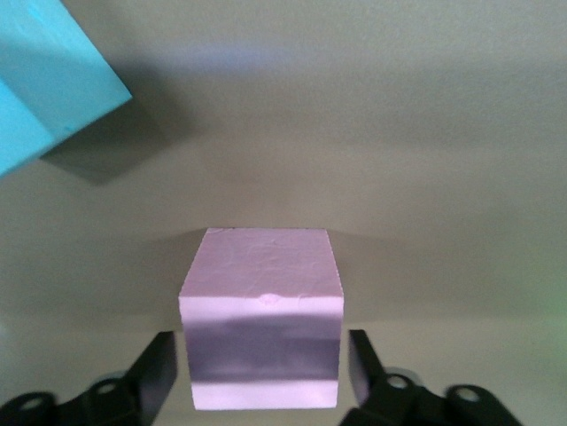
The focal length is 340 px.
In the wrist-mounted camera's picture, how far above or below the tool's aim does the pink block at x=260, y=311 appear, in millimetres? A correction of 29mm up.
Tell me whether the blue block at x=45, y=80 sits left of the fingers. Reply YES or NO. YES
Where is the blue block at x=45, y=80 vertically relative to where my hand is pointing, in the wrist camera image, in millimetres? About 106mm up.
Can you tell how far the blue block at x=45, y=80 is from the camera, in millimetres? It's roughly 99mm from the lens.
